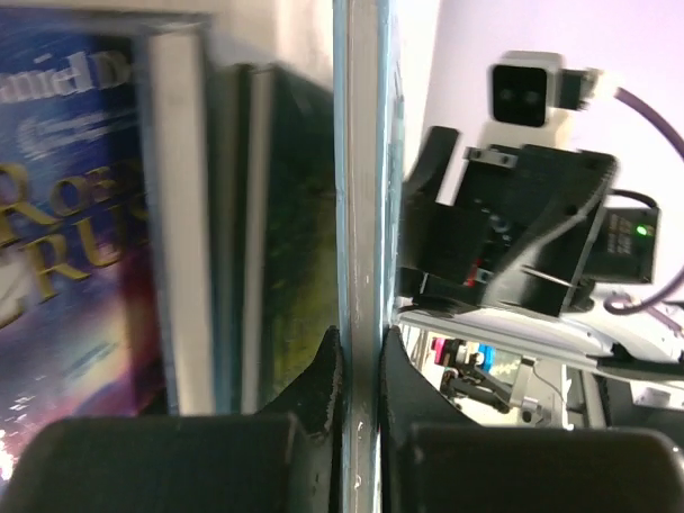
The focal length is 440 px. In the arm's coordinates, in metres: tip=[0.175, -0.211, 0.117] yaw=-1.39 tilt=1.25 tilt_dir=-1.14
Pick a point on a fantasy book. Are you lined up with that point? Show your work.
Fantasy book: pixel (79, 312)
Spot straight below the gripper: (214, 291)
Error right in the image ≈ -0.029 m
Error up in the image ≈ 0.004 m
Image right, in the arm's axes = (cos(yaw), sin(yaw)) = (cos(-1.39), sin(-1.39)) = (0.180, -0.984)
Image up, in the arm's axes = (-sin(yaw), cos(yaw)) = (0.984, 0.180)
Move = error right · image right + error up · image up = -0.029 · (0.180, -0.984) + 0.004 · (0.984, 0.180) = (-0.001, 0.029) m
New position = tip + move = (0.175, -0.211) + (-0.001, 0.029) = (0.174, -0.182) m
Length of the move = √((-0.001)² + 0.029²) = 0.029 m
Lined up (within 0.02 m)? 0.029 ≥ 0.02, so no
